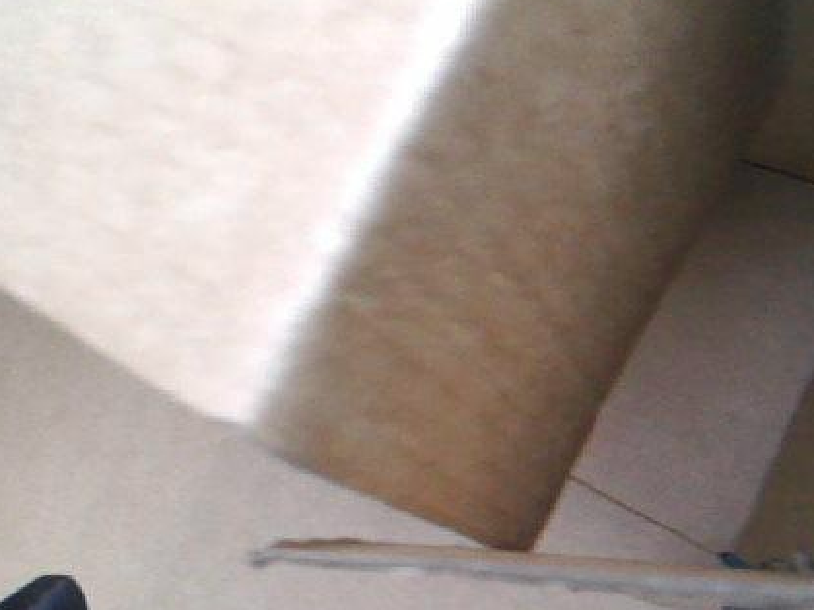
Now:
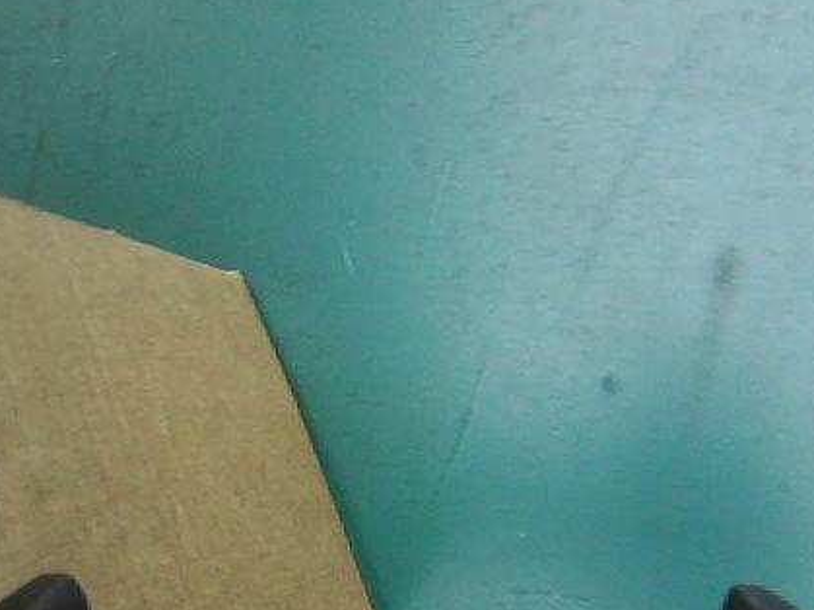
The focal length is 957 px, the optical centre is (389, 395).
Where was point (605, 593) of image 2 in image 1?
out of view
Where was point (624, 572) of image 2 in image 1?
out of view
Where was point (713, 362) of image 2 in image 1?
out of view
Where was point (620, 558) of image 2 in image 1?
out of view
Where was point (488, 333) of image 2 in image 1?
out of view
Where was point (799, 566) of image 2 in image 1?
out of view
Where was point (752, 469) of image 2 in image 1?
out of view
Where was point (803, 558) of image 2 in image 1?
out of view
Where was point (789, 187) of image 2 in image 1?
out of view
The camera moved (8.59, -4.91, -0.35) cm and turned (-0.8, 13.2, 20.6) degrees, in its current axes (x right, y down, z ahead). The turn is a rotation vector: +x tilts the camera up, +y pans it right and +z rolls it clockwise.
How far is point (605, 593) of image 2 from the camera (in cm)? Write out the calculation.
In image 1: out of view, so can't triangulate
Depth by eye ≈ 23.3 cm
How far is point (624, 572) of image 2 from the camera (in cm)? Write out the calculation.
In image 1: out of view, so can't triangulate
Depth by eye ≈ 23.2 cm
